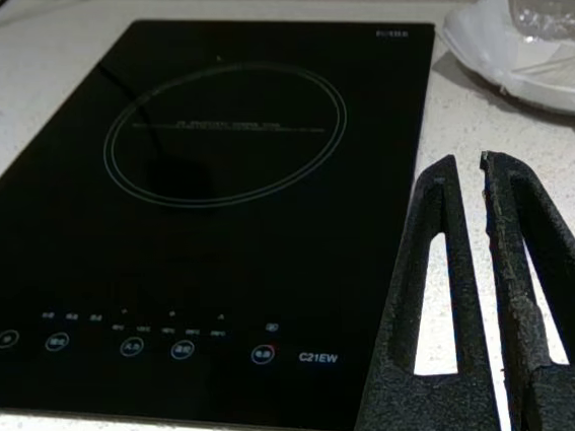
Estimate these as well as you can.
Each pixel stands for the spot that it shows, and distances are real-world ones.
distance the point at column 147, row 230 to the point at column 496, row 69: 285 millimeters
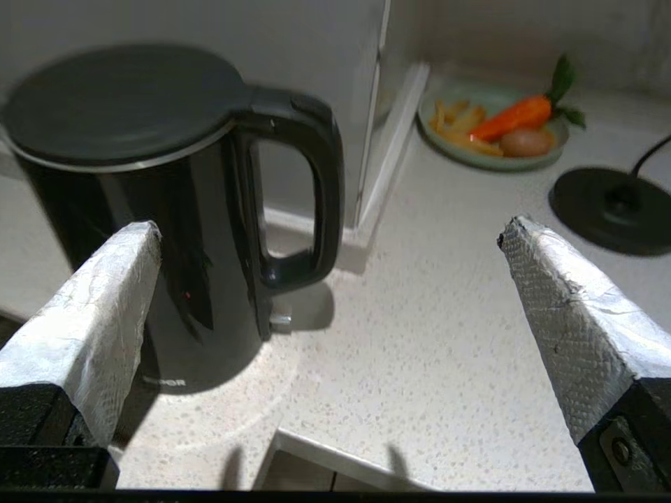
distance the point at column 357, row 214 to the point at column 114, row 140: 258 millimeters
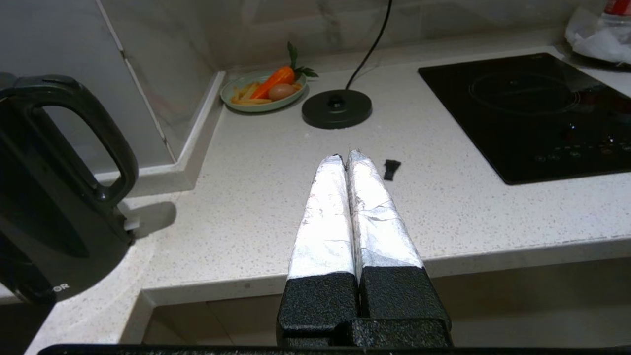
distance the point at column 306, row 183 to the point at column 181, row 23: 382 millimeters
